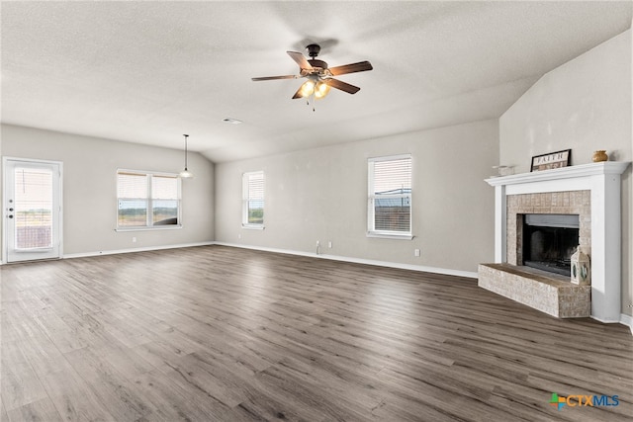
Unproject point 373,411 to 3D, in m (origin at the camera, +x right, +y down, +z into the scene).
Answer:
(0.33, 1.17, 1.77)

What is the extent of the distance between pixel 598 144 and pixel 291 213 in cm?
621

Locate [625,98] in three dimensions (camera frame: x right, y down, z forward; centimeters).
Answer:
(306, -112, 302)

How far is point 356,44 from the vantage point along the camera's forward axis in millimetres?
3277

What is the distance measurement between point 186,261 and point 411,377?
599 centimetres

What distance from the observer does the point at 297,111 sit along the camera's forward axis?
5641 mm

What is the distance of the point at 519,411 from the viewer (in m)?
1.77

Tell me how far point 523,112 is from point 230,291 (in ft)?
16.5

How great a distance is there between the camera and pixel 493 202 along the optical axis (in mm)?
5168

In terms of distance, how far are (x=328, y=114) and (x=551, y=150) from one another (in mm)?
3519

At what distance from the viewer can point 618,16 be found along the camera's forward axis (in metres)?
2.78

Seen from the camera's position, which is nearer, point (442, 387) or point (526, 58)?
point (442, 387)

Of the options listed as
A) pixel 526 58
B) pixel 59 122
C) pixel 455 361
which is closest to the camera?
pixel 455 361

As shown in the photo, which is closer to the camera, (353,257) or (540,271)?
(540,271)

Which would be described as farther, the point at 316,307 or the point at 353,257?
the point at 353,257

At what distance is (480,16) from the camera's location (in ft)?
9.09

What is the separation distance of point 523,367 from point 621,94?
289 centimetres

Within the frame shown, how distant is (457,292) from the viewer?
4.36 metres

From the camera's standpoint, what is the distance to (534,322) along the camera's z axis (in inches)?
124

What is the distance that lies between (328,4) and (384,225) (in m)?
4.69

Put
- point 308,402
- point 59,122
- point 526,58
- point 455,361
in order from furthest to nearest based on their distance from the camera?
point 59,122 → point 526,58 → point 455,361 → point 308,402

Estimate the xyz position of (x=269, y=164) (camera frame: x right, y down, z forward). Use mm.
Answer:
(-1351, -1337, 8766)

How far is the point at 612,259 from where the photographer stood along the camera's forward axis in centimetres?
317
